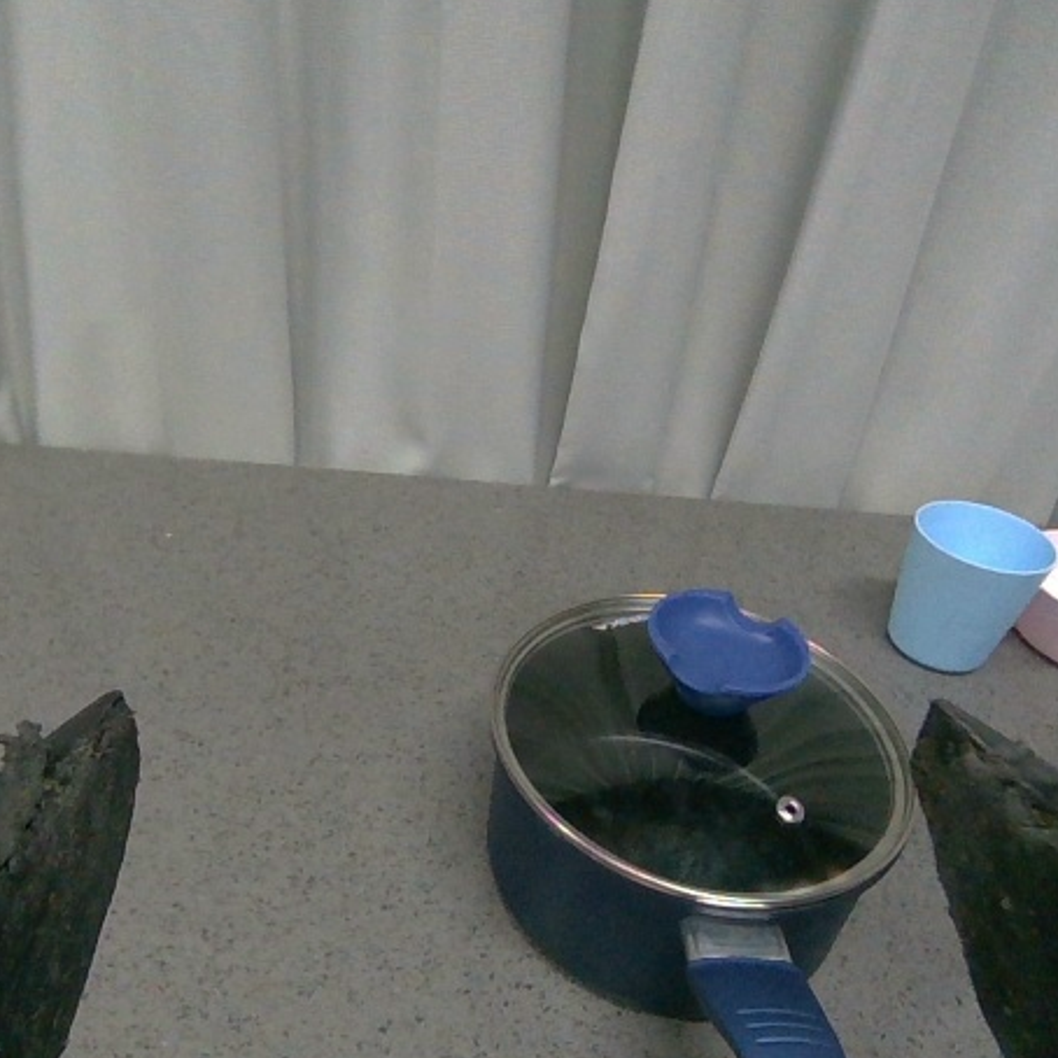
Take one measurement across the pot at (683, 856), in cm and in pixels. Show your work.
True size ≈ 14.3 cm
Opposite edges: (491, 806), (877, 880)
Size in the image = sqrt((877 - 491)^2 + (880 - 806)^2) = 393 px
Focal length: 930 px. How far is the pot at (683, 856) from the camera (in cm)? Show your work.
Distance = focal length * true size / size in the image = 930 * 14.3 / 393 = 33.8 cm
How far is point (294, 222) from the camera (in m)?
0.631
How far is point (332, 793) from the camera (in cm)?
45.0
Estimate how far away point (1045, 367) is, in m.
0.640
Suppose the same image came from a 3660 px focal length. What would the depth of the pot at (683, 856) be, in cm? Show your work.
Distance = focal length * true size / size in the image = 3660 * 14.3 / 393 = 133.2 cm
